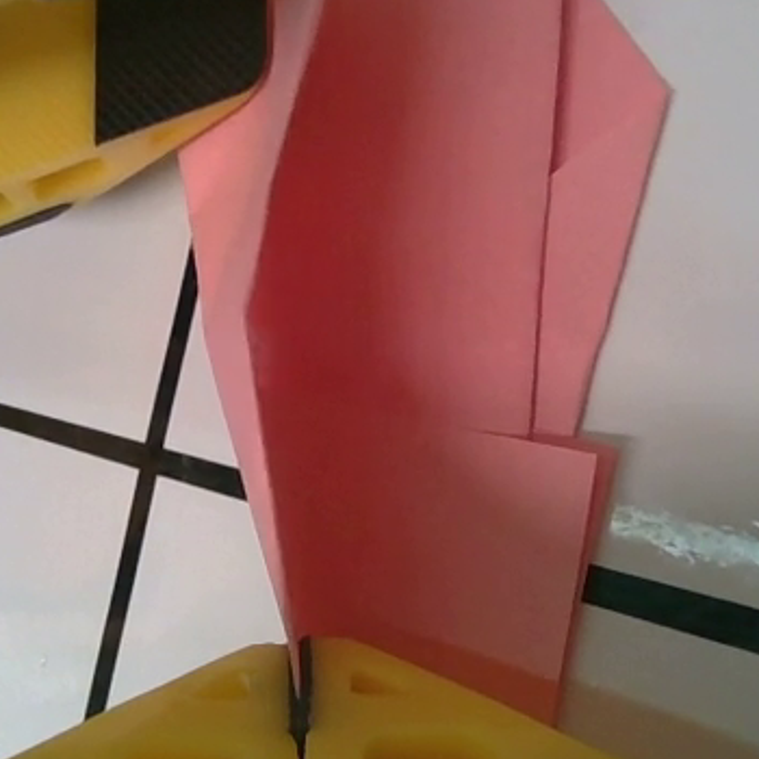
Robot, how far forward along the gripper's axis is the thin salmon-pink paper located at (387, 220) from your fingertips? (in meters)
Approx. 0.03 m.

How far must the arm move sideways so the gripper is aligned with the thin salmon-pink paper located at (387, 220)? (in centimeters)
Something like 1 cm to the right.

